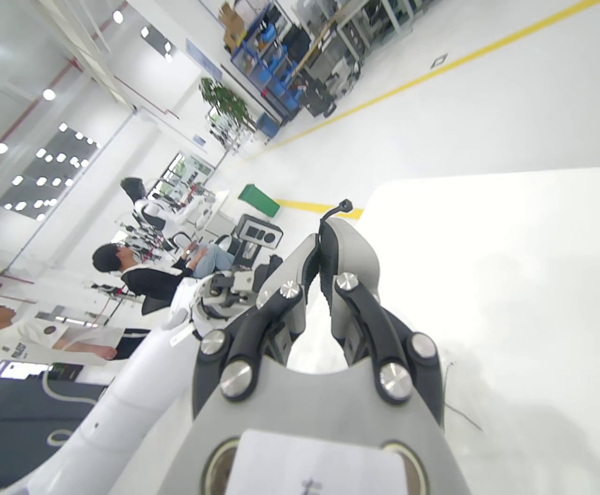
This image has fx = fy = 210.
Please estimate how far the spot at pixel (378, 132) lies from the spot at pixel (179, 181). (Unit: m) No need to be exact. 5.72 metres.
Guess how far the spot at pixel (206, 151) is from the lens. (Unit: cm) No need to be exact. 623 centimetres.
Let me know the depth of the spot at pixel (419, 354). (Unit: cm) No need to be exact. 6 centimetres.
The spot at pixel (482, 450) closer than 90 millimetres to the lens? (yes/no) No.
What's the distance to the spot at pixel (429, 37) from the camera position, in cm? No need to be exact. 230 centimetres.
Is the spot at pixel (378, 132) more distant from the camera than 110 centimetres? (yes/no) Yes.
